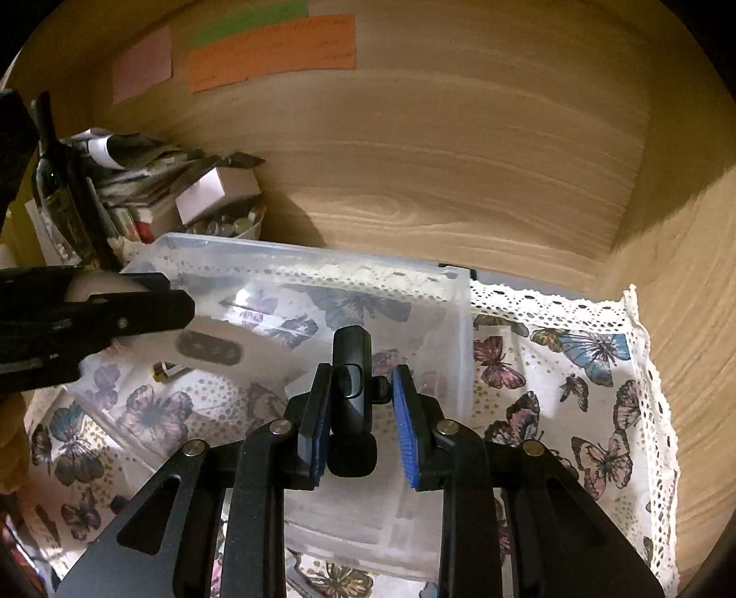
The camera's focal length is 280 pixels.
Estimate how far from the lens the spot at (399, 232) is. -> 31 cm.
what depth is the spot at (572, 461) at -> 13 cm.
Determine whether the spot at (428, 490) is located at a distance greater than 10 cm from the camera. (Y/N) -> N.
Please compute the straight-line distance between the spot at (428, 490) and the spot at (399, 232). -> 28 cm.
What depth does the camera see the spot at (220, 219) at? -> 27 cm.
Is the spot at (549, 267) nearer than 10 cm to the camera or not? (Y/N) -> N.
